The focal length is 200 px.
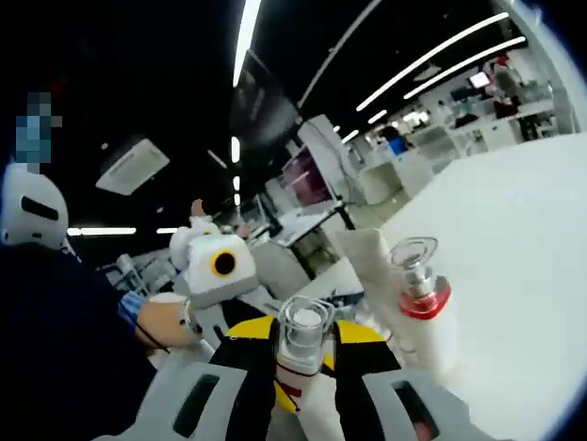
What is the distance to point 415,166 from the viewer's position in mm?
2353

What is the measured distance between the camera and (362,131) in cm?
433.6

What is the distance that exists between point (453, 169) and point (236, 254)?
3.293ft

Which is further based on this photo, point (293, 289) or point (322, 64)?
point (322, 64)

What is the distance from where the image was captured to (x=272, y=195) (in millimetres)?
5124

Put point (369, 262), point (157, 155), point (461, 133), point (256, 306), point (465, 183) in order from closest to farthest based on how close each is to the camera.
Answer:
1. point (369, 262)
2. point (256, 306)
3. point (465, 183)
4. point (461, 133)
5. point (157, 155)

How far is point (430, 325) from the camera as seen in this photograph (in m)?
0.105

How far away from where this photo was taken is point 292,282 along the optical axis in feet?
6.575

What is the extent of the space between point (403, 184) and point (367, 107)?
2666mm

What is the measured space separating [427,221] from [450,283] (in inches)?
10.98

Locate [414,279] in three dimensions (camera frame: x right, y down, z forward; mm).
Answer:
(84, 41, 117)

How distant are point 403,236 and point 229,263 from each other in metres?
0.469

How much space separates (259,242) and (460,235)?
1.822 m

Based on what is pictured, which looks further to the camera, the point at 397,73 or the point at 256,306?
the point at 397,73

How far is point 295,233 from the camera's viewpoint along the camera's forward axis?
27.88 inches

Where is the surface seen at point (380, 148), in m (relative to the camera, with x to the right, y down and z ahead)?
(1.396, -1.196, 2.893)

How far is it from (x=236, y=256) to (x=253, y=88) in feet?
2.234

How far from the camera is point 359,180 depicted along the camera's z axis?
329.9 cm

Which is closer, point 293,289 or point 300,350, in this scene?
point 300,350

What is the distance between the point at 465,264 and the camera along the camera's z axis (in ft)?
0.794

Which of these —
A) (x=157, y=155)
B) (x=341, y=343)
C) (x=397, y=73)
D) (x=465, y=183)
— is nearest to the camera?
(x=341, y=343)

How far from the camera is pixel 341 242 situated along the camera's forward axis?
18.6cm

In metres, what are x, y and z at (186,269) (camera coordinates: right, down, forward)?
(-0.112, 0.049, 0.182)
